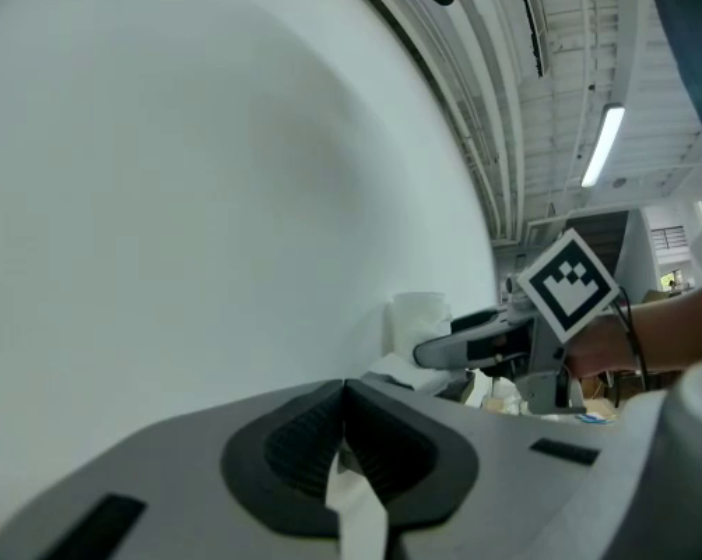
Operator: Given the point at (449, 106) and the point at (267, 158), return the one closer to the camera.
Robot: the point at (267, 158)
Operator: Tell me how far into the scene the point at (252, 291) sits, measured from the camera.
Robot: 132 mm
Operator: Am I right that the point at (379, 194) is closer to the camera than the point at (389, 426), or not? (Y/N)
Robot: N
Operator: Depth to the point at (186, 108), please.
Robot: 96 mm
